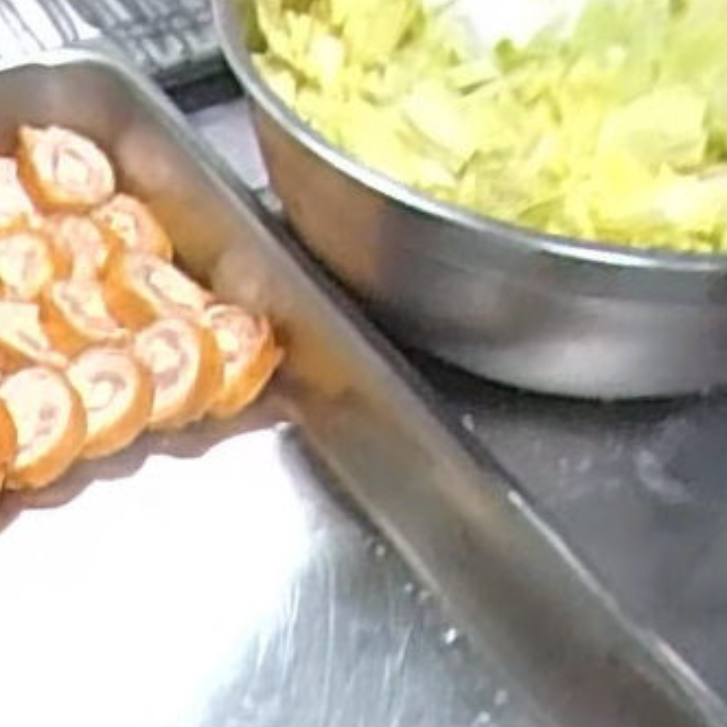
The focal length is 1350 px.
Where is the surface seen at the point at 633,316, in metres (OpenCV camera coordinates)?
(0.107, -0.018, 0.541)

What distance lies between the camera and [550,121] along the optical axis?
641mm

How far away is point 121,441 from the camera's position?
1.924ft

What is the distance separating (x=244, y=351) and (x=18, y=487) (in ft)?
0.396

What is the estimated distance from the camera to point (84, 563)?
59.3 cm

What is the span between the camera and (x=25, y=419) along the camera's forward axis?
575 mm

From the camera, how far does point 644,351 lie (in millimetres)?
569

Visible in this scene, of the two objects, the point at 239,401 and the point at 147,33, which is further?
the point at 147,33

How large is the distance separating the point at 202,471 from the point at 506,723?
0.618ft

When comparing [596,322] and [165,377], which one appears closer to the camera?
[596,322]

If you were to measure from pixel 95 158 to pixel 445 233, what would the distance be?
26.3 centimetres

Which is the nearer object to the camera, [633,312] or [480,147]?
[633,312]

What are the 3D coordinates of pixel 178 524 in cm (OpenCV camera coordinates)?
(-8.4, 7.3, 60.4)

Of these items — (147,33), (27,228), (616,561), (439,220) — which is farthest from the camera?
(147,33)

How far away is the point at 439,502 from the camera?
22.27 inches

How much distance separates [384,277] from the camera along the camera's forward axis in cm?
59.8

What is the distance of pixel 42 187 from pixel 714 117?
329mm

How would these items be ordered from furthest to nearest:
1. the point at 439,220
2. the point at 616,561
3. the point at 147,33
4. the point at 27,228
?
the point at 147,33, the point at 27,228, the point at 616,561, the point at 439,220

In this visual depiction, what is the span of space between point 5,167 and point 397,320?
235 millimetres

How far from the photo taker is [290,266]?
655 mm

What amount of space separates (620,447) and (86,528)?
0.828ft

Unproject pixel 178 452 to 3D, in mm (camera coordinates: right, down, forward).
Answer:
(-85, 41, 614)

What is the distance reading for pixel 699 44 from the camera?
2.150 ft
